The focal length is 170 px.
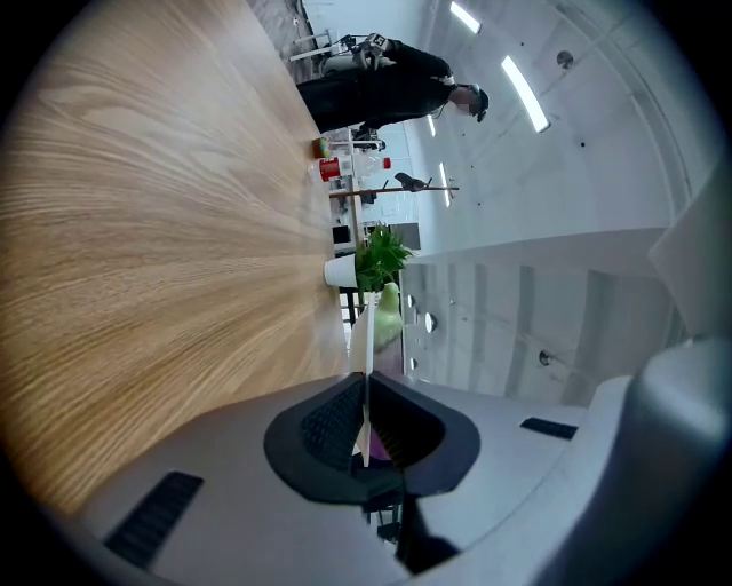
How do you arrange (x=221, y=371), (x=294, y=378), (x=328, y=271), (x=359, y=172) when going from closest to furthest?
(x=221, y=371)
(x=294, y=378)
(x=359, y=172)
(x=328, y=271)

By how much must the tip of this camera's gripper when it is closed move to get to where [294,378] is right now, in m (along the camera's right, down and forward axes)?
(-0.130, 0.097, 0.157)

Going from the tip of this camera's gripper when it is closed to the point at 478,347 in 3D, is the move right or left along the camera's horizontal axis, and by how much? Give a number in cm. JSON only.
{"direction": "right", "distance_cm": 292.3}

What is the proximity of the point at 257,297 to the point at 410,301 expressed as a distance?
709.9 cm

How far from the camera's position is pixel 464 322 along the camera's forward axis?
451.6 cm

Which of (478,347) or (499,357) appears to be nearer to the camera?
(499,357)

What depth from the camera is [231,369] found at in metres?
0.142

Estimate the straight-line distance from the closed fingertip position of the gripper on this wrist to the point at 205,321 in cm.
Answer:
15.4

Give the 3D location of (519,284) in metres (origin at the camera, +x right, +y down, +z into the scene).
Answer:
(2.798, -0.115, 2.527)

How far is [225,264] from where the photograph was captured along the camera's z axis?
0.496 feet

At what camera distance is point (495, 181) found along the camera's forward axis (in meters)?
2.720

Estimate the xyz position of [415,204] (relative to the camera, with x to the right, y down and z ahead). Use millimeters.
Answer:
(1512, -2607, 4784)

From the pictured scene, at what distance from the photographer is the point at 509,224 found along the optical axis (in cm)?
265.8

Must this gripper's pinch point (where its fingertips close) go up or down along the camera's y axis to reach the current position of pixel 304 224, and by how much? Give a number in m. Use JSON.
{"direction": "up", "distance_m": 0.206}

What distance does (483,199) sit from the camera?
3258 mm

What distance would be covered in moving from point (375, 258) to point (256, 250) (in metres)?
0.304

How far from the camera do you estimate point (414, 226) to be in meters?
5.002

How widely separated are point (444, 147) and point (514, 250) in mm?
5187

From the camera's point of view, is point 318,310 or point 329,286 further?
point 329,286

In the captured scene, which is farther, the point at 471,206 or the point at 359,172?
the point at 471,206

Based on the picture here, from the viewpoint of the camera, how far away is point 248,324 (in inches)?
7.12

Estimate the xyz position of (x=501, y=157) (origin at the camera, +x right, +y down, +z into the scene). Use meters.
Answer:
(2.645, -2.599, 2.334)

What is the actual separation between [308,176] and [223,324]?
41.8 centimetres

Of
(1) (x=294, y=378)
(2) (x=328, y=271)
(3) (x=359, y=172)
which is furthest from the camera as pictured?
(2) (x=328, y=271)

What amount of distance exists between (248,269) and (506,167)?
4216mm

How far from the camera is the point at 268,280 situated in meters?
0.229

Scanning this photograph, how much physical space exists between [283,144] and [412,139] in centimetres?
595.9
